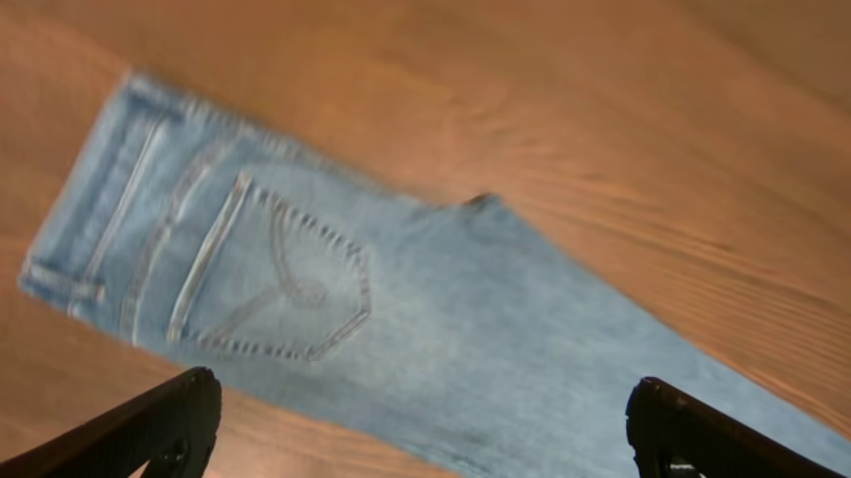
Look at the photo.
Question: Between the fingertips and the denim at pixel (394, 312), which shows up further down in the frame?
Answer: the fingertips

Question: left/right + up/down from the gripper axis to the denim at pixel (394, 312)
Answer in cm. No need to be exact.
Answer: left by 3 centimetres, down by 16 centimetres

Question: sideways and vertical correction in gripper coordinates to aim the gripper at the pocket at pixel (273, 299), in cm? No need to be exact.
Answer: left by 13 centimetres, down by 14 centimetres

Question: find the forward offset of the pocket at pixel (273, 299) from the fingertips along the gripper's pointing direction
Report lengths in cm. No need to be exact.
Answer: 24 centimetres

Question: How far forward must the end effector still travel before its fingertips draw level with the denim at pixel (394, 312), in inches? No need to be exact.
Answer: 10 inches

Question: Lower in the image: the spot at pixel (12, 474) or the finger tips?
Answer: the spot at pixel (12, 474)

